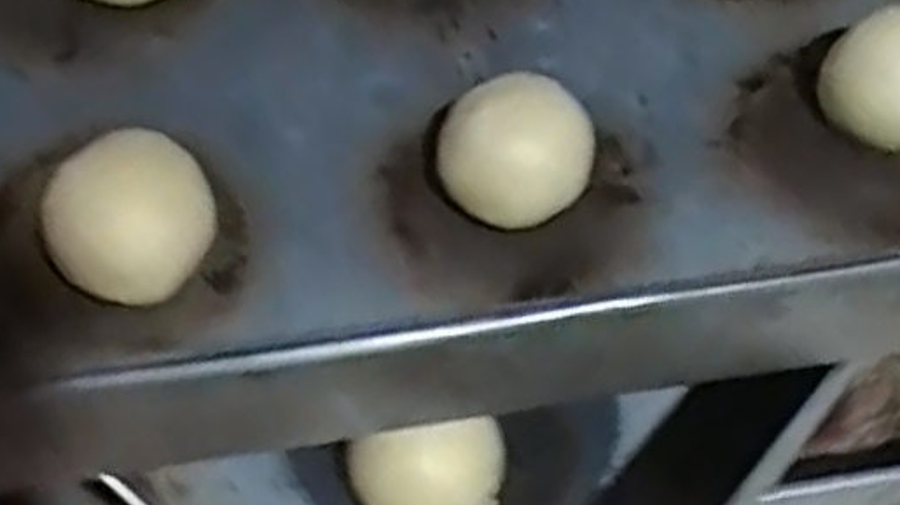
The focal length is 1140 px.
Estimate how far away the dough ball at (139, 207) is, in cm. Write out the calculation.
Edges: (132, 127), (132, 308)
Physical size ≈ 5.0 cm
Size in pixels = 308 - 127 = 181 px
Distance = focal length · physical size / size in pixels = 1140 · 5.0 / 181 = 31.5 cm
